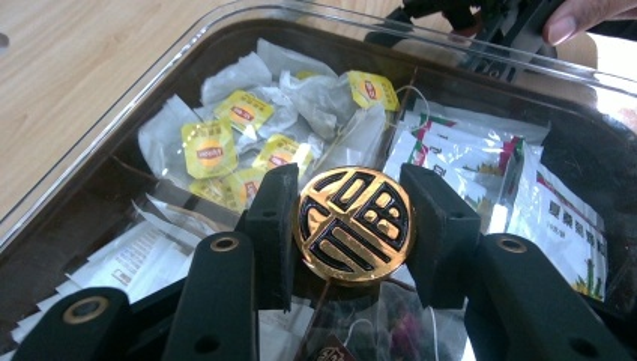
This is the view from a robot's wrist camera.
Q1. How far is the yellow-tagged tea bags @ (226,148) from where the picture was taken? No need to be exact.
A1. 18 centimeters

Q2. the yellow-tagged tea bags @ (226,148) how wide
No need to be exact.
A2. 3 centimeters

